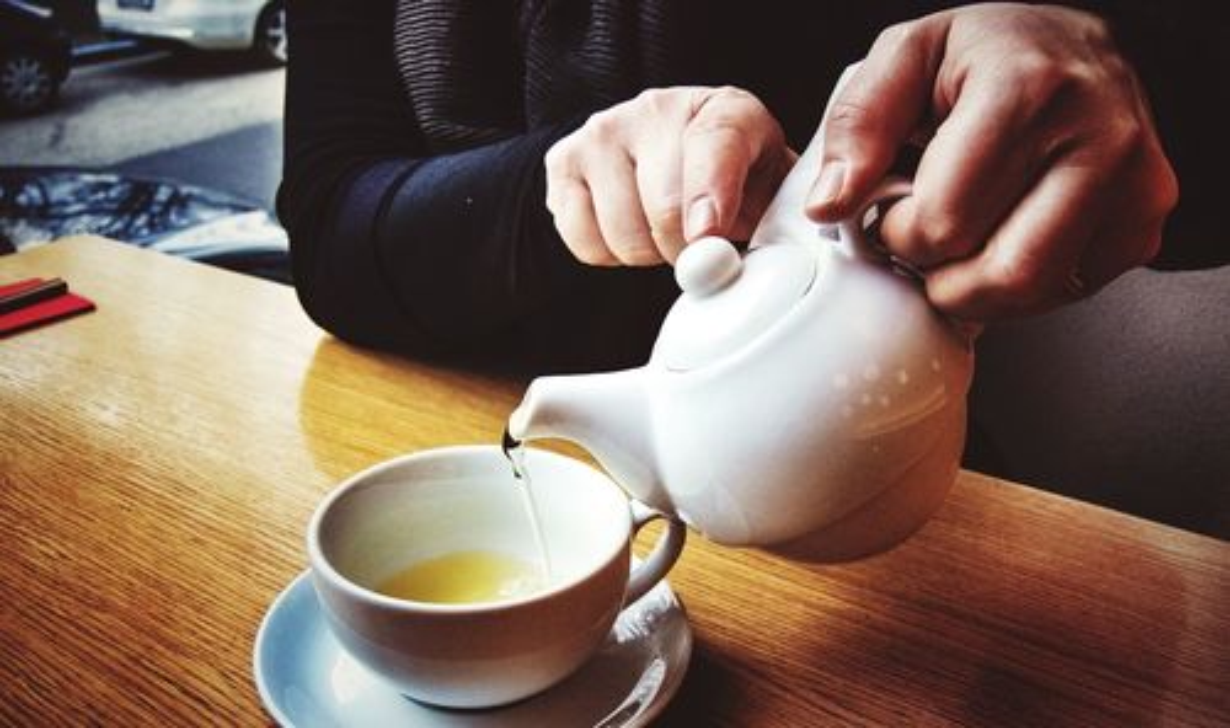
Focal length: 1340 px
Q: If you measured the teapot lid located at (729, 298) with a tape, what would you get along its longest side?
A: 6.1 cm
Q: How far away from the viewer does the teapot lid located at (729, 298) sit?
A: 44.7 cm
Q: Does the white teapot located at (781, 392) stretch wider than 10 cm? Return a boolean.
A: true
